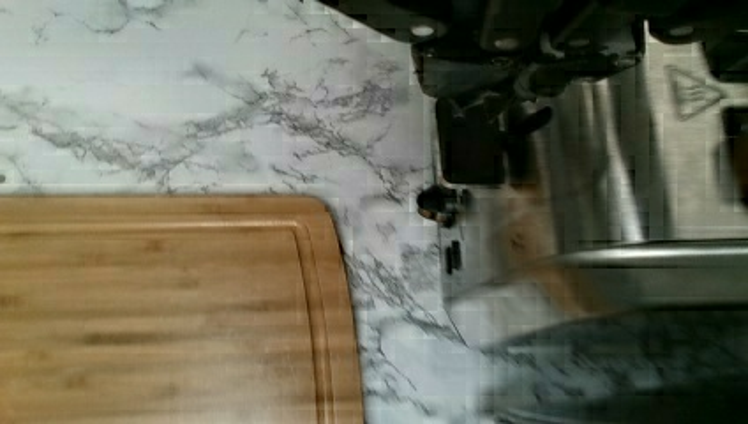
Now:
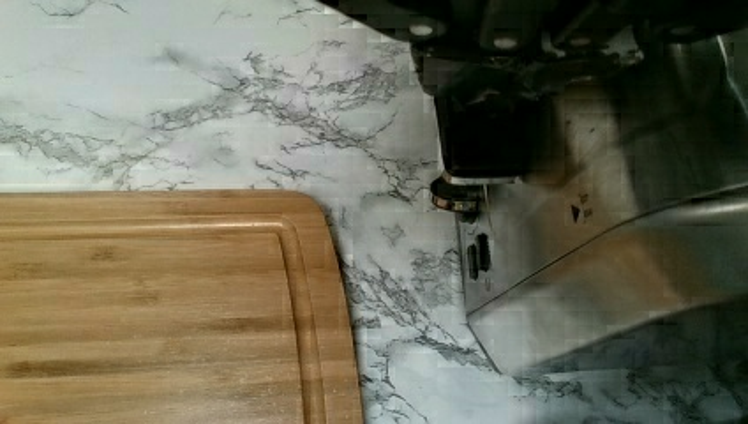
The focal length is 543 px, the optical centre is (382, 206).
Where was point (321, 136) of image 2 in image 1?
[328, 145]
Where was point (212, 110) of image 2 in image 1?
[236, 121]
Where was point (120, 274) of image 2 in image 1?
[168, 263]
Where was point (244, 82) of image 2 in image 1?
[262, 96]
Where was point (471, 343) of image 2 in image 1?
[447, 321]
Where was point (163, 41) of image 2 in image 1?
[192, 57]
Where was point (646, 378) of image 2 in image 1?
[586, 353]
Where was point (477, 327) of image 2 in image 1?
[451, 313]
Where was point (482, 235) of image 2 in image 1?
[455, 242]
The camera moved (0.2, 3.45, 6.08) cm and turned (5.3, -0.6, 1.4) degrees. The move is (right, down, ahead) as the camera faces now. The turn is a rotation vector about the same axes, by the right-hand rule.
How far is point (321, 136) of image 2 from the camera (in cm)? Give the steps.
In image 1: (328, 145)
Lens distortion: small
With the camera's turn undone = (328, 145) rotated by (-5.3, 0.6, -1.4) degrees = (333, 197)
Parallax in y = 197 - 136 = 61 px
Pixels from centre = 197 - 206 = -9 px
Depth = (focal length * move down - pixels from centre * move ahead) / parallax = (543 * 3.45 - (-9) * 6.08) / 61 = (1873.35 - (-54.72)) / 61 = 1928.07 / 61 = 31.6 cm
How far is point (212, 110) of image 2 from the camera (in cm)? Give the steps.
In image 1: (236, 121)
Lens distortion: small
With the camera's turn undone = (236, 121) rotated by (-5.3, 0.6, -1.4) degrees = (242, 175)
Parallax in y = 175 - 110 = 65 px
Pixels from centre = 175 - 206 = -31 px
Depth = (focal length * move down - pixels from centre * move ahead) / parallax = (543 * 3.45 - (-31) * 6.08) / 65 = (1873.35 - (-188.48)) / 65 = 2061.83 / 65 = 31.7 cm
